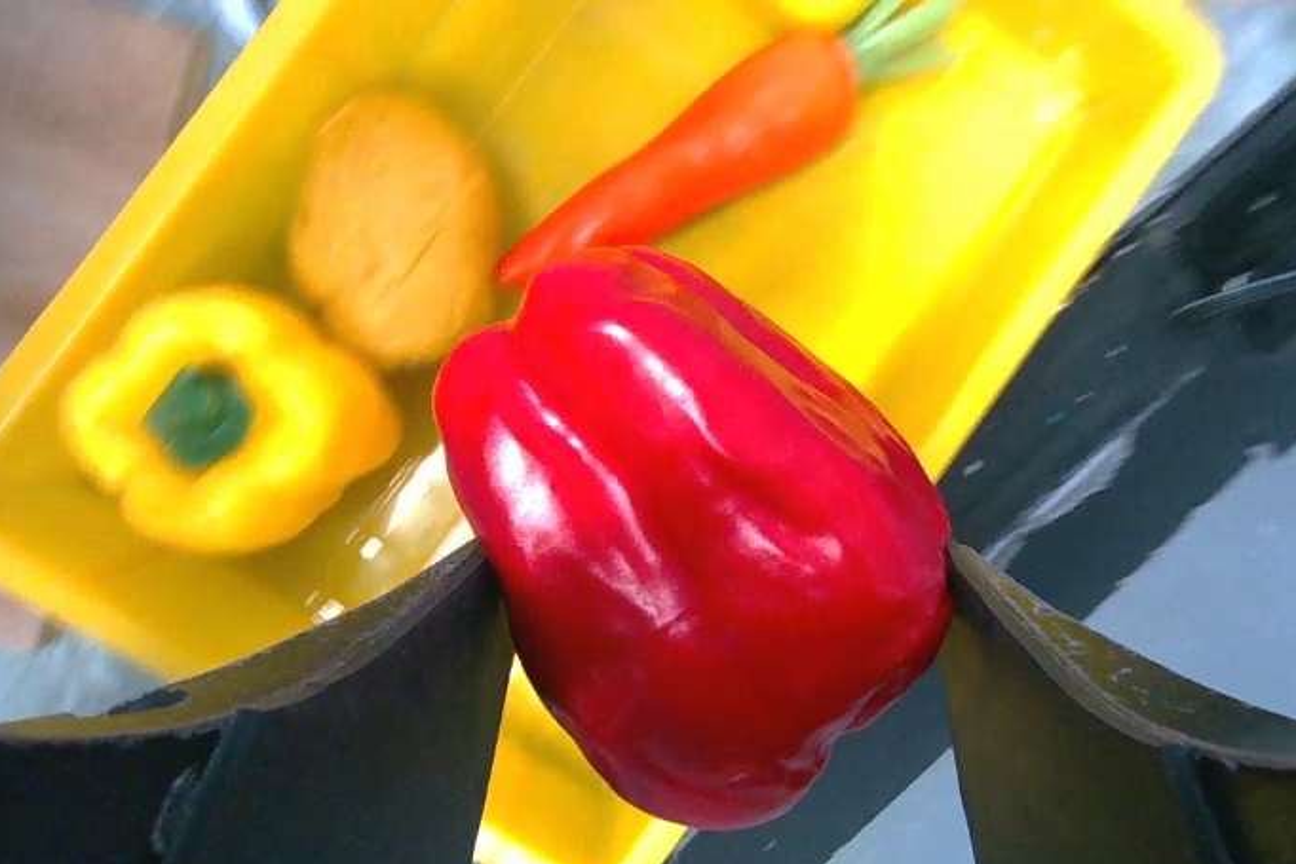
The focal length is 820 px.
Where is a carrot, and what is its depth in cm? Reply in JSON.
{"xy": [772, 114], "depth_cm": 28.4}
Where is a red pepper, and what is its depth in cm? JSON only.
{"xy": [700, 494], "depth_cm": 11.2}
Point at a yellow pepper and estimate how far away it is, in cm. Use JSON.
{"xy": [228, 416], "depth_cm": 22.5}
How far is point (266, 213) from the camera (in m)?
0.267
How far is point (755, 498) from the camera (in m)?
0.113
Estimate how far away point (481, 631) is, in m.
0.120
